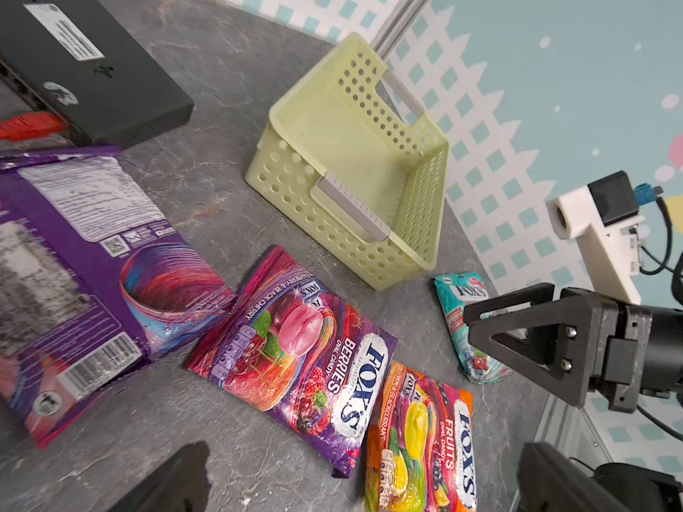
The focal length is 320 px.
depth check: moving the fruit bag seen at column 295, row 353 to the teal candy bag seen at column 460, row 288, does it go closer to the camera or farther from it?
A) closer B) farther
B
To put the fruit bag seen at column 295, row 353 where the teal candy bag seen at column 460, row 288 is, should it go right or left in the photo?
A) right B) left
A
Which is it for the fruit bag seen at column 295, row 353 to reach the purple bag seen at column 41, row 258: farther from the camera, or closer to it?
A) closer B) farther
A
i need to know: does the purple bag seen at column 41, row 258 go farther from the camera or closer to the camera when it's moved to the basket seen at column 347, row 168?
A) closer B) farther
B
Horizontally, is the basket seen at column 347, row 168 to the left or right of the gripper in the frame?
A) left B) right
A
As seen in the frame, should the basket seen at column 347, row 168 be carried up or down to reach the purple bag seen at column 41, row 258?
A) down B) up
A
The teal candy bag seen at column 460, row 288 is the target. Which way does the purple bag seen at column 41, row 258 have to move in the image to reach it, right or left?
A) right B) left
A
